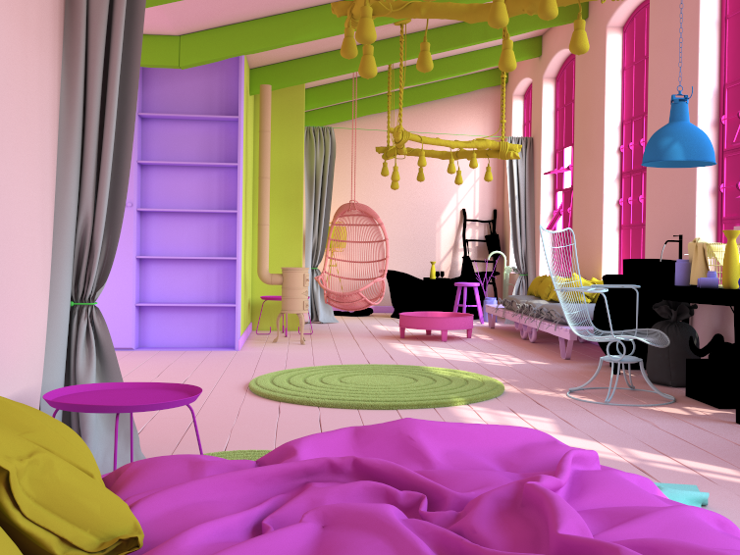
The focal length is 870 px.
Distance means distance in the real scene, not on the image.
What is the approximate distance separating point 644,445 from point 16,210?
3317 mm

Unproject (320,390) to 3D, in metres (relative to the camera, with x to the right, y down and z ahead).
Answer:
(-0.34, 0.79, 6.08)

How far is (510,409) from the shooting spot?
18.7ft

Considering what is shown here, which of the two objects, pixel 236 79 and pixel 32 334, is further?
pixel 236 79

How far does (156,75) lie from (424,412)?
5066 millimetres

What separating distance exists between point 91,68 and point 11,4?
716mm

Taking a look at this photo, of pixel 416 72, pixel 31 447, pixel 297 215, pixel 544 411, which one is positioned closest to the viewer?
pixel 31 447

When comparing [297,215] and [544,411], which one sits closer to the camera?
[544,411]

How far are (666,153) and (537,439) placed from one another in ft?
12.4

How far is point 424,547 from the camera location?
6.00 feet

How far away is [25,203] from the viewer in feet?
12.0

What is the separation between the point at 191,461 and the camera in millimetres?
2561

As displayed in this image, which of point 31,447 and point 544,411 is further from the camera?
point 544,411

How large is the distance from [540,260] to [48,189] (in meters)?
9.14

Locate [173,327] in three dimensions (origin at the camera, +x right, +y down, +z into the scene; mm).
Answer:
(-1997, 512, 8961)

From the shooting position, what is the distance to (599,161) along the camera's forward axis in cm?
978

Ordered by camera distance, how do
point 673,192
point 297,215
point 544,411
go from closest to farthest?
point 544,411
point 673,192
point 297,215

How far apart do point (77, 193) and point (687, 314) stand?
15.4 ft

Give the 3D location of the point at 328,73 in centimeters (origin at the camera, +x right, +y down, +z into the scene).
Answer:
(-48, -235, 998)

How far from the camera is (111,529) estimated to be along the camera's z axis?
6.40 ft

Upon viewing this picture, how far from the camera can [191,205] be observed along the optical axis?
352 inches

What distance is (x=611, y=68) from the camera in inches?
379

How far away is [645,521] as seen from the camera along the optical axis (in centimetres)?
200
